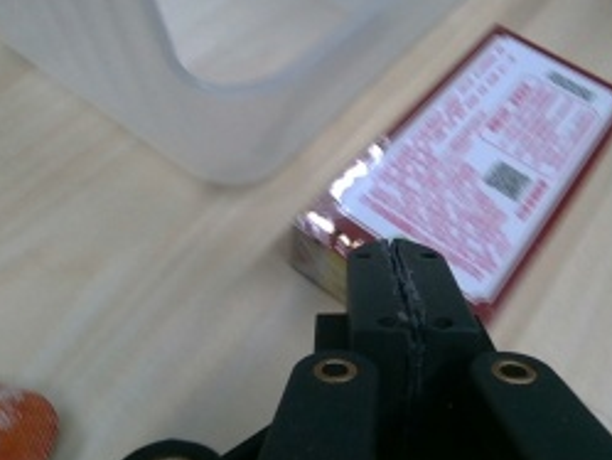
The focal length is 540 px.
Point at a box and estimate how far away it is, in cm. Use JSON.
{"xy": [460, 183], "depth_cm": 16.0}
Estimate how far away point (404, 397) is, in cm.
7.9
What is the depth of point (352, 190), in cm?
15.5
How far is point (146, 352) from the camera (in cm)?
14.9
